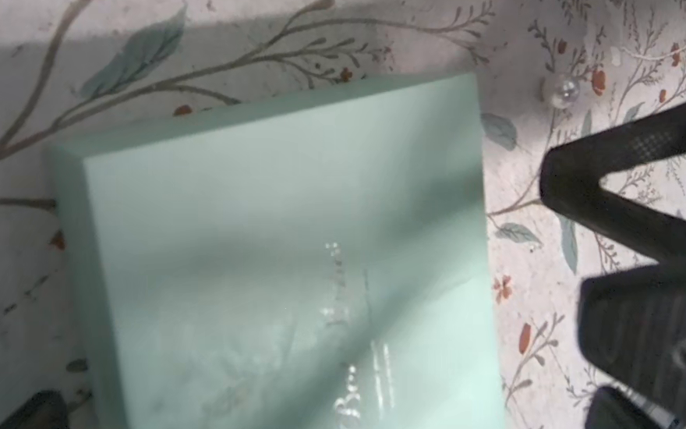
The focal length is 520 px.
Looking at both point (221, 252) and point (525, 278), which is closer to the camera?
point (221, 252)

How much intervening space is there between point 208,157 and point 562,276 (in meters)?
0.188

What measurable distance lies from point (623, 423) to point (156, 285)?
0.077m

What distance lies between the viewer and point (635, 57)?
9.87 inches

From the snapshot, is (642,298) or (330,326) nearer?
(642,298)

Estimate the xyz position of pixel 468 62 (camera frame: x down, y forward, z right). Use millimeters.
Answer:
(-50, 178, 43)

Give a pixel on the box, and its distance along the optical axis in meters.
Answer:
(288,301), 0.101 meters

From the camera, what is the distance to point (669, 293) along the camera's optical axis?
0.083 m

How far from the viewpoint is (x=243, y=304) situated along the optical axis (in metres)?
0.096

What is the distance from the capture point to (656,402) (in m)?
0.094

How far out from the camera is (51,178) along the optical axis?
10.4 cm

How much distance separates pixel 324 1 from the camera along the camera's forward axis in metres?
0.138

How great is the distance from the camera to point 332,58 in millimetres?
143

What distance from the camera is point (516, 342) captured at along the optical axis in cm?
21.8

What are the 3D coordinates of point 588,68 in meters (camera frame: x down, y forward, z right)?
(-0.060, 0.226, 0.106)

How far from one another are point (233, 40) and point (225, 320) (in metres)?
0.064

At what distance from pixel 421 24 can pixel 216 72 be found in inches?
2.84

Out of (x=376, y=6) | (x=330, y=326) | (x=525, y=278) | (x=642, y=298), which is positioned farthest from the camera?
(x=525, y=278)
